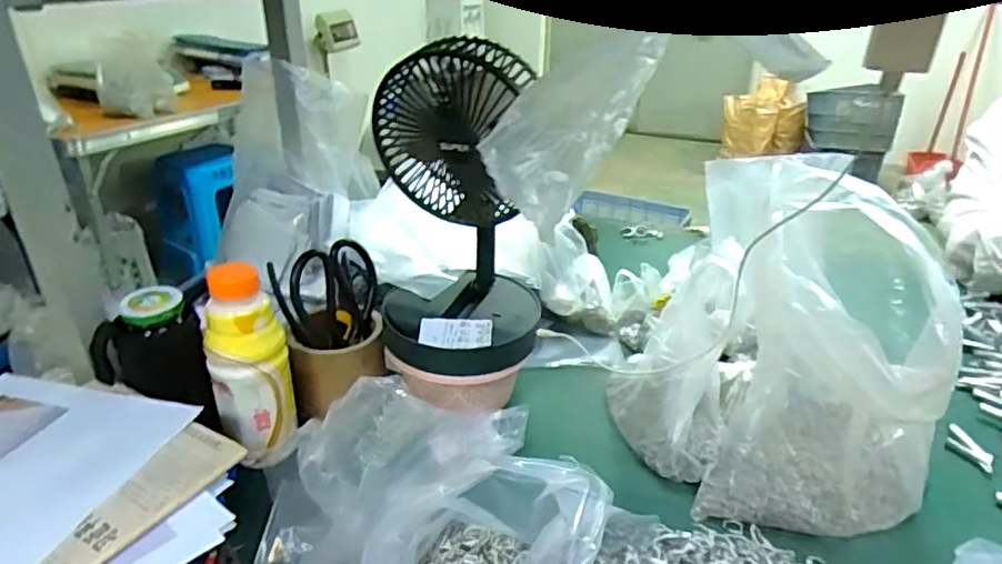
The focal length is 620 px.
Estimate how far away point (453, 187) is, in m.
0.519
